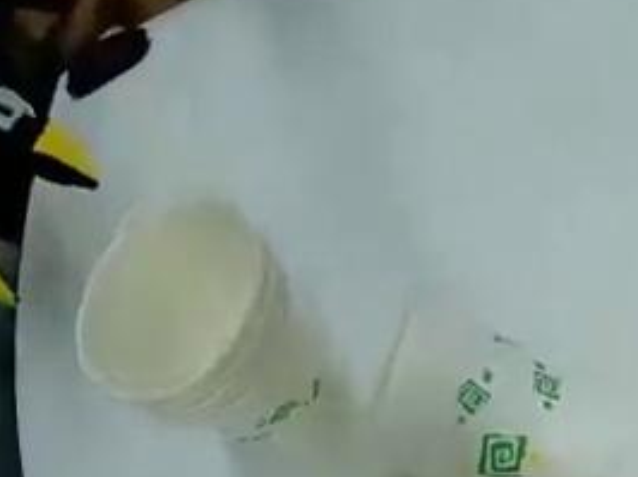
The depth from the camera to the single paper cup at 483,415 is 151 mm.
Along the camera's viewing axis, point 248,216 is 314 mm out.
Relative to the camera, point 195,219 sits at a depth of 181 mm.
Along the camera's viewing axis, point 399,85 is 345 mm out.
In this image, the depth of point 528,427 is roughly 146 mm.
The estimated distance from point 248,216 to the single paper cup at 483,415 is 203 mm.
